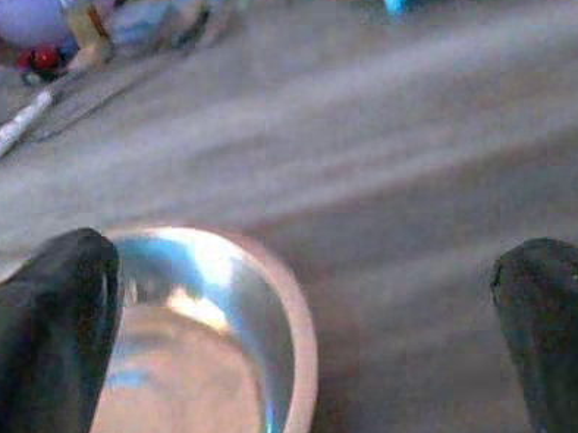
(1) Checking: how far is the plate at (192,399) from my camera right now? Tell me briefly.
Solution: Along the camera's viewing axis, the plate at (192,399) is 16.5cm out.
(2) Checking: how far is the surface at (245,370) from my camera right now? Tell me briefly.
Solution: Along the camera's viewing axis, the surface at (245,370) is 16.6cm out.
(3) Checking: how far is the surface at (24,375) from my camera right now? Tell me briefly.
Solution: Along the camera's viewing axis, the surface at (24,375) is 6.3cm out.
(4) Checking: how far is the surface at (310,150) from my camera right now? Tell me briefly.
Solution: Along the camera's viewing axis, the surface at (310,150) is 25.6cm out.
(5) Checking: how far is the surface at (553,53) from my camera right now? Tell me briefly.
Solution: Along the camera's viewing axis, the surface at (553,53) is 26.3cm out.
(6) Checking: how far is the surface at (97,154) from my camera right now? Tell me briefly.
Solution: Along the camera's viewing axis, the surface at (97,154) is 32.0cm out.
